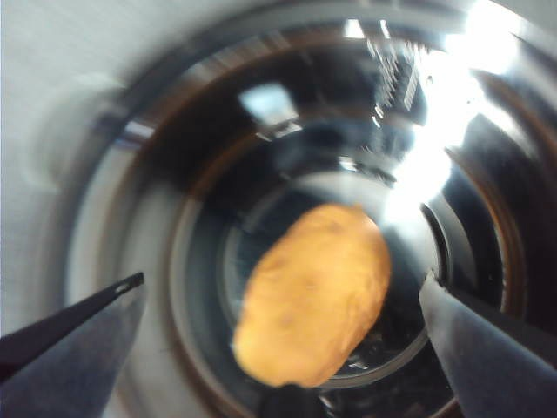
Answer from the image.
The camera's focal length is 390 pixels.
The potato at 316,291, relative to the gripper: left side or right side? right
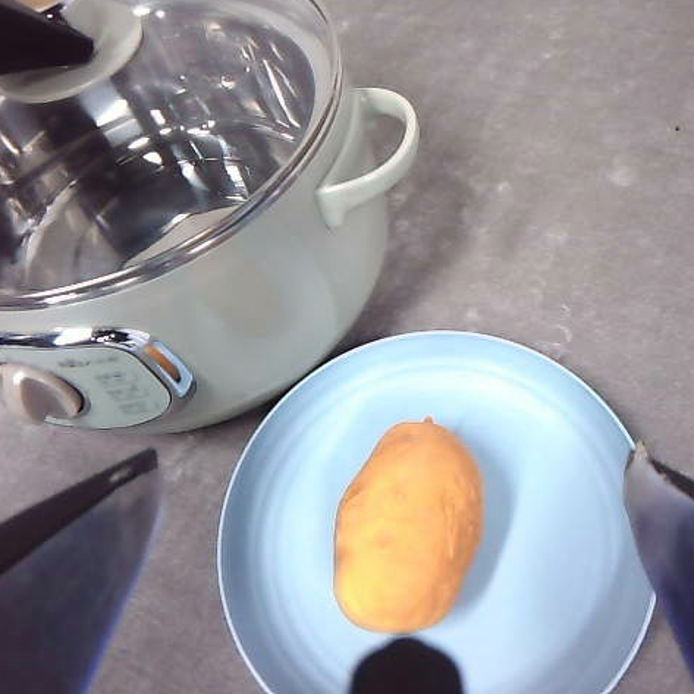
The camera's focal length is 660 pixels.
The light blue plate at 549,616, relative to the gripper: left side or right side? right
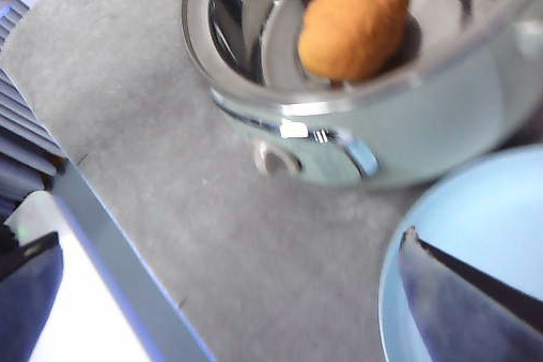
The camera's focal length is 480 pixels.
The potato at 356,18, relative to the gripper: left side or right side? right
